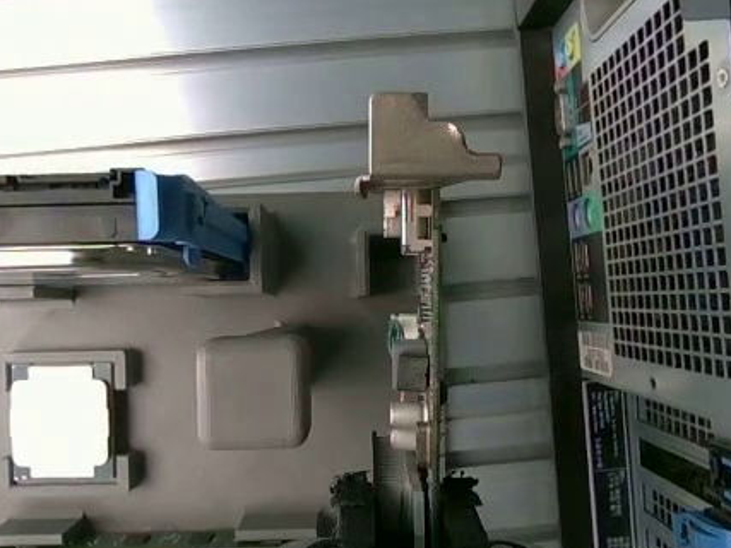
Q: What's the depth to the chip at x=67, y=422? [m] Just the number.
A: 0.296
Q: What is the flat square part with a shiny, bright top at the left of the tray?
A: It looks like a computer processor.
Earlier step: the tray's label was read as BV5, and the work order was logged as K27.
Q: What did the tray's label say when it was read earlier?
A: The tray's label was read as BV5.
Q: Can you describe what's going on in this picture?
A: A gripper holds a circuit card with a metal bracket above a dark grey moulded tray of computer parts. The tray sits on a ribbed silvery surface, and the back of a computer case with ports and a perforated panel is on the right.
Q: Could you estimate how far the ribbed tabletop at x=165, y=79 is from the camera? [m] Just the number.
A: 0.324
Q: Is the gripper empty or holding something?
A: It is holding a circuit card.
